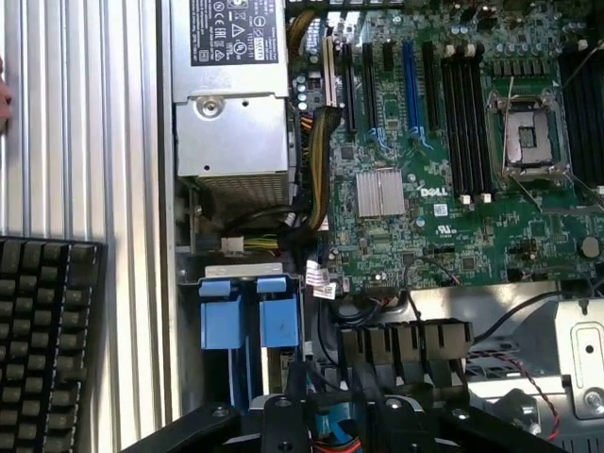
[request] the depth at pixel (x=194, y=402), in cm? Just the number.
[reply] 21.6
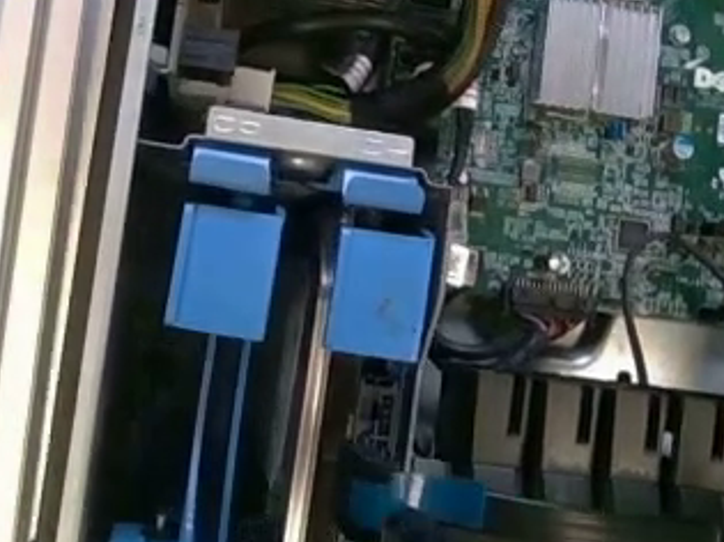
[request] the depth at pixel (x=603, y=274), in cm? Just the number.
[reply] 34.3
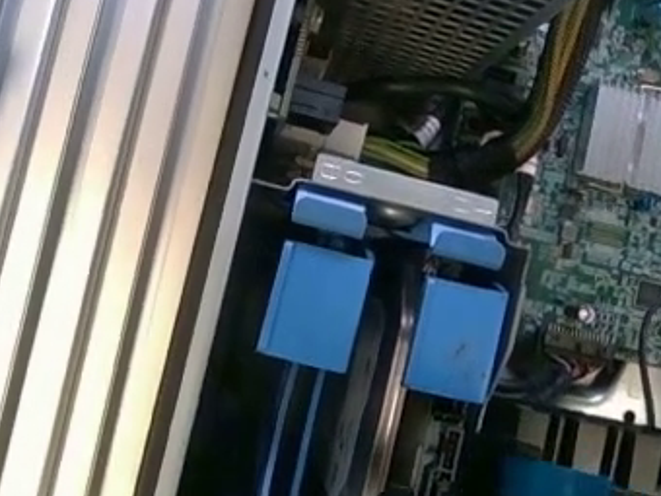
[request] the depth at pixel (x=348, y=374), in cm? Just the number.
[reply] 20.0
